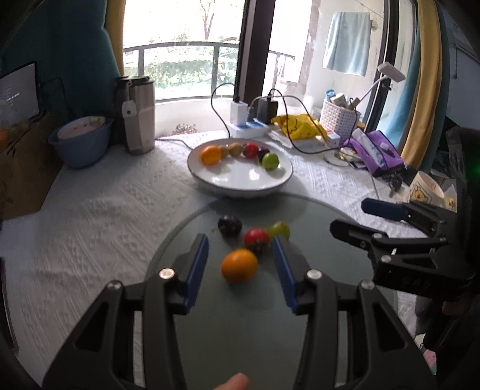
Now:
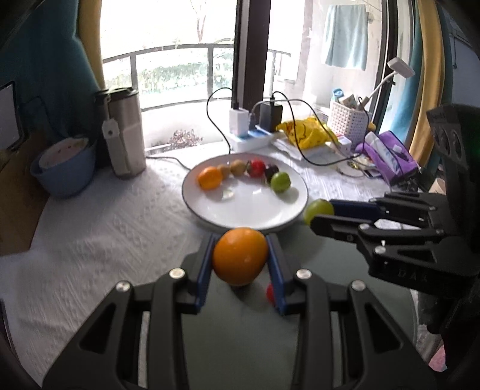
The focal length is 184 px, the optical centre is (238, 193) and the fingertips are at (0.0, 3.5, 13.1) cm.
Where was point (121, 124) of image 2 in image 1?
[138, 106]
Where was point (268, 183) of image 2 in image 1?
[260, 163]
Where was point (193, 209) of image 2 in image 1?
[196, 175]
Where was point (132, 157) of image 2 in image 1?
[144, 136]
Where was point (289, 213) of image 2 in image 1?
[276, 184]
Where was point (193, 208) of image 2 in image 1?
[196, 174]
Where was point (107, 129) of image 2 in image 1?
[126, 109]
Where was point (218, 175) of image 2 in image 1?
[218, 153]
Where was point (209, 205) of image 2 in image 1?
[210, 175]
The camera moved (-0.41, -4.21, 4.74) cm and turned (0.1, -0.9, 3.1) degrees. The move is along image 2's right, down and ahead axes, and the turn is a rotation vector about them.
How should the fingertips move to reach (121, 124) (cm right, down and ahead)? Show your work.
Same point in image 1: (138, 106)
Lens distortion: too large to triangulate
Depth by eye ≈ 23.3 cm
Right of the camera ≈ -18.5 cm
Down from the camera ≈ -10.8 cm
Offset = (right, down, depth) - fingertips = (-18.5, -10.8, 23.3) - (0.0, 3.5, 13.1) = (-18.5, -14.3, 10.2) cm
Is that point where the fingertips would close? no
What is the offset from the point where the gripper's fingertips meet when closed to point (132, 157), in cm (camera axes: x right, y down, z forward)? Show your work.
Same point in image 1: (144, 136)
Lens distortion: too large to triangulate
Depth by eye ≈ 28.3 cm
Right of the camera ≈ -18.7 cm
Down from the camera ≈ -6.3 cm
Offset = (right, down, depth) - fingertips = (-18.7, -6.3, 28.3) - (0.0, 3.5, 13.1) = (-18.7, -9.8, 15.2) cm
Is that point where the fingertips would close? no
